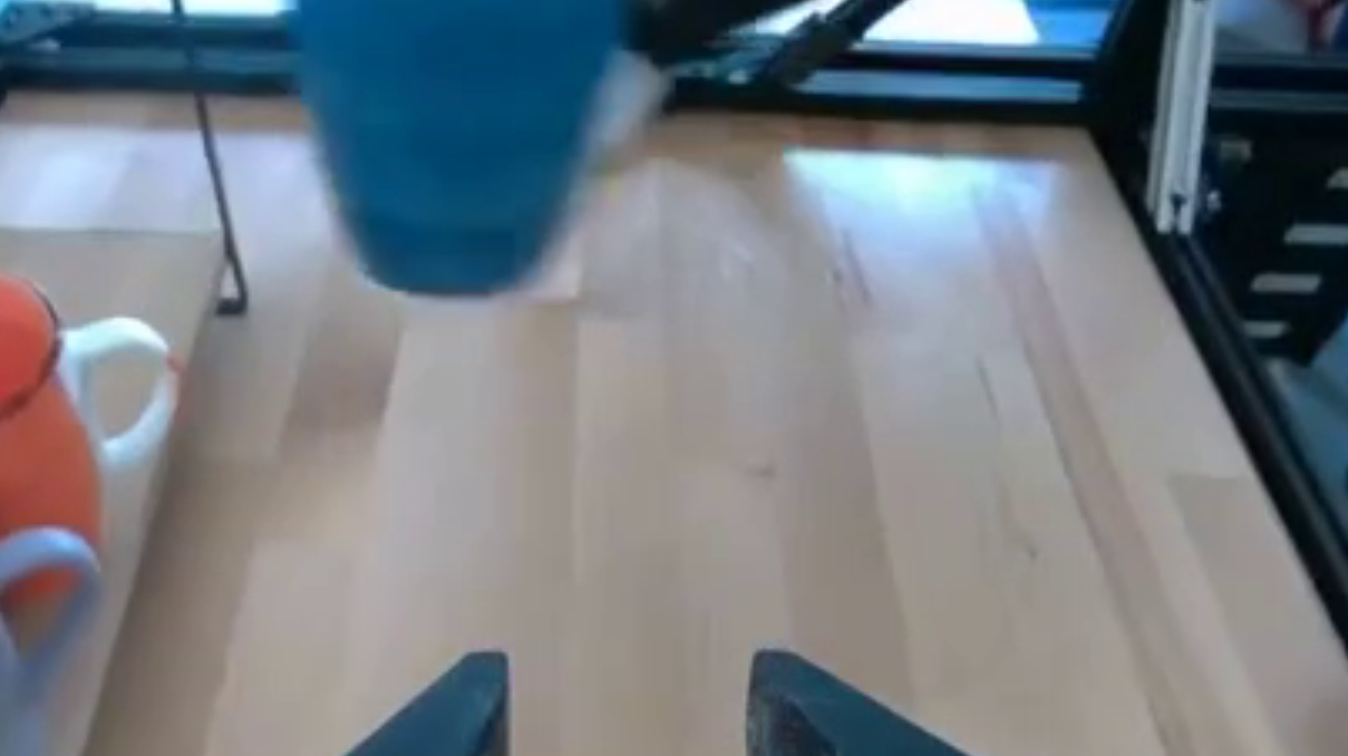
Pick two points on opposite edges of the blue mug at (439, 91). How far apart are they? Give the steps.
True size ≈ 7.3 cm
Edges: (302, 91), (597, 91)
Apparent size = 597 - 302 = 295 px
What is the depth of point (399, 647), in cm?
45.0
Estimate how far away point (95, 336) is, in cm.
37.8
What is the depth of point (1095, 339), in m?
0.577
